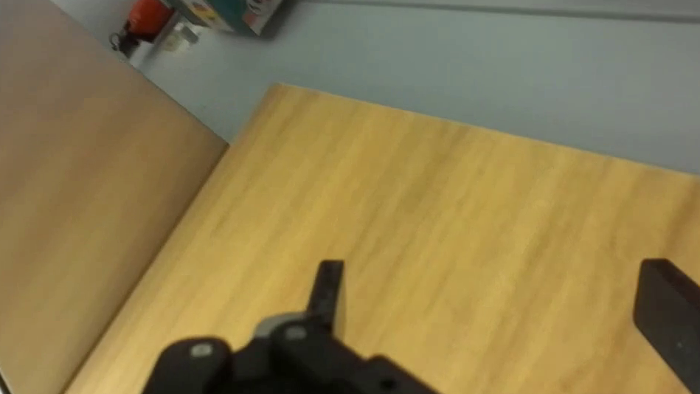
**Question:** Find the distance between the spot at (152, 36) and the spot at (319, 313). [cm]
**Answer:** Around 166.5 centimetres.

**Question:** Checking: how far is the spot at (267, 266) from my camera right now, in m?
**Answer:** Roughly 0.358 metres from the viewpoint.

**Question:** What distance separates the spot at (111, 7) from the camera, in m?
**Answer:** 1.606 metres from the camera.

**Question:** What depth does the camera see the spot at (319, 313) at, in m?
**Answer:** It's about 0.126 metres away.

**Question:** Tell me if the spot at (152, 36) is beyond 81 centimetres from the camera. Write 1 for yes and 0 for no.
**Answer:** 1

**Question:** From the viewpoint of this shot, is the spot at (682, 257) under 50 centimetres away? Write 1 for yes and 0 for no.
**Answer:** 1

